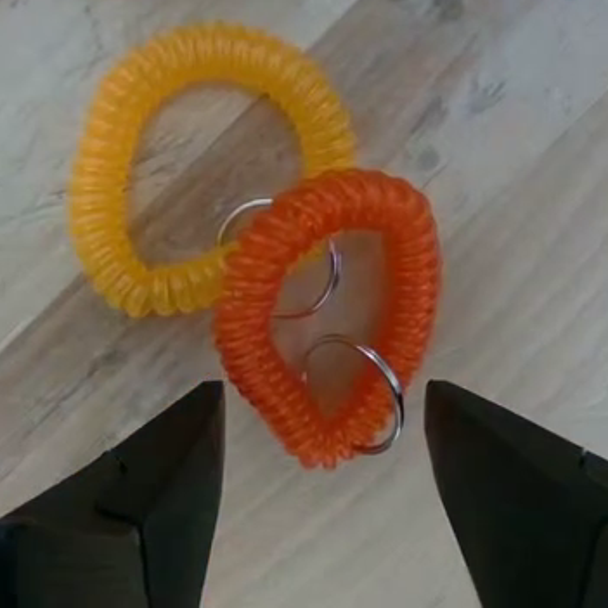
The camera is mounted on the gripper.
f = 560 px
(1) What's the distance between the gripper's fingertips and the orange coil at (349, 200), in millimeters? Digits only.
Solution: 39
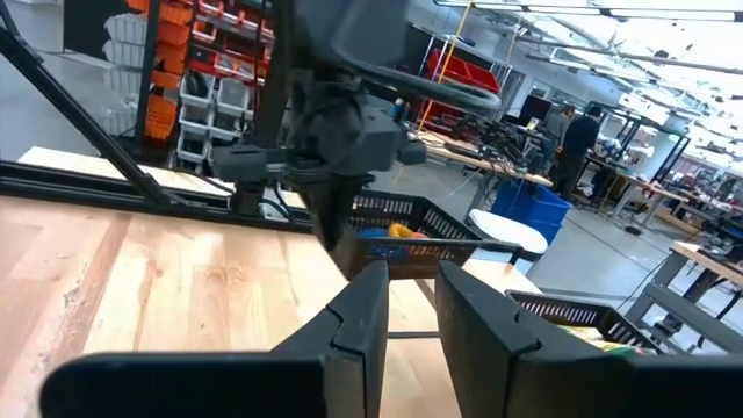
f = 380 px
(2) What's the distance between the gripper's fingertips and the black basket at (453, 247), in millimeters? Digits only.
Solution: 277
